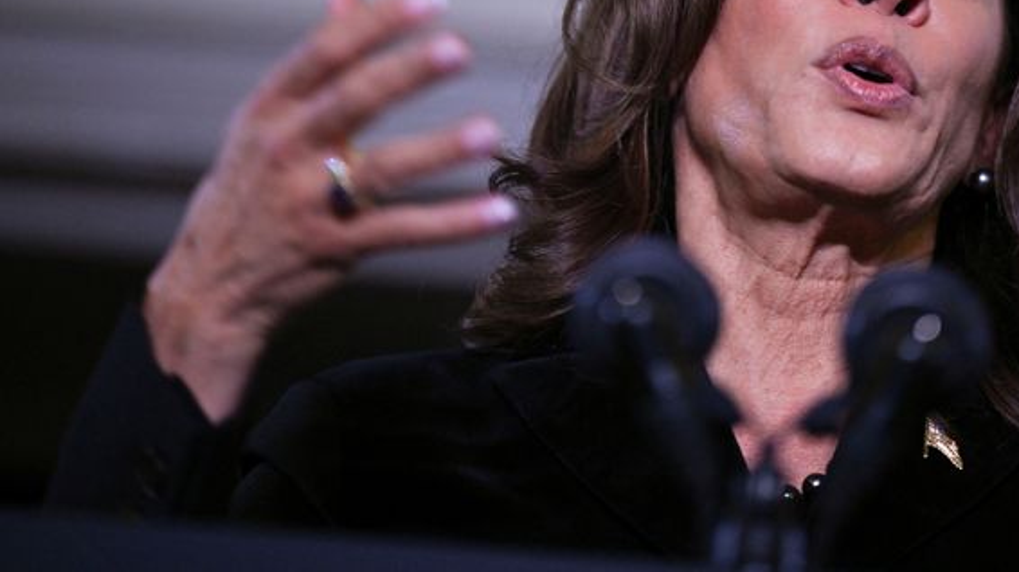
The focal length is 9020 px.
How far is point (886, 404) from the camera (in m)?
3.085
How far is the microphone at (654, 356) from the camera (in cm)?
308.6
